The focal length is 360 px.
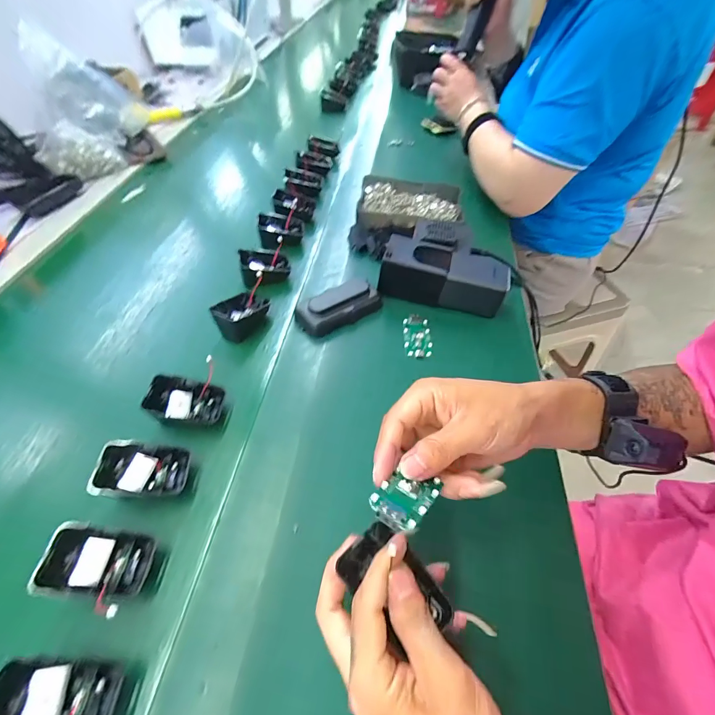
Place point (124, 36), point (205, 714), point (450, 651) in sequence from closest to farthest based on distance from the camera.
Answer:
point (450, 651) → point (205, 714) → point (124, 36)

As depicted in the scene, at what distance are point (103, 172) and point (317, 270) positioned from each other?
0.527m

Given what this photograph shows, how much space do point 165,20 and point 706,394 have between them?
64.37 inches

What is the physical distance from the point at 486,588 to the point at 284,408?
24.8cm

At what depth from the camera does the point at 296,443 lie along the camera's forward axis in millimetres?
377

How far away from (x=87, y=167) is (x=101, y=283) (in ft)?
0.780

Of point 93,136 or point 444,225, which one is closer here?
point 444,225

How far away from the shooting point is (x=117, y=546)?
11.18 inches

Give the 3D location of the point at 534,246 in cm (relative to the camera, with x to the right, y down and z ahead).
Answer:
(33.1, -20.8, 67.8)

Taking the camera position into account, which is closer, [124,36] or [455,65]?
[455,65]

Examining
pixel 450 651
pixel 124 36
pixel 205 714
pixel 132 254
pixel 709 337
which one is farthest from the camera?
pixel 124 36

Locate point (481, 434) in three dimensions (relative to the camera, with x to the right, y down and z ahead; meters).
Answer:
(0.083, 0.052, 0.242)

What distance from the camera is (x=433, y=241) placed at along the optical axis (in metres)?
0.468

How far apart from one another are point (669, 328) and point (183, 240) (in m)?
1.913

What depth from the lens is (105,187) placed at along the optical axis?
2.355ft

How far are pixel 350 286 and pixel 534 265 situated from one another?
0.418 m

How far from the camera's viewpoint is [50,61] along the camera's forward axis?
1.899 ft

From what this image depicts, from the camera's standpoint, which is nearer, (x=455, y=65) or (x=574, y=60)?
(x=574, y=60)

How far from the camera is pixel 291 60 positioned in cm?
164.9

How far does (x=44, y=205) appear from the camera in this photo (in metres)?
0.611

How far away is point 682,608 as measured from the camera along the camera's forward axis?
0.304m

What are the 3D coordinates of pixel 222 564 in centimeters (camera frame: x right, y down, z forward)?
(-10.5, 16.2, 28.3)

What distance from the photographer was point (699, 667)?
11.13 inches
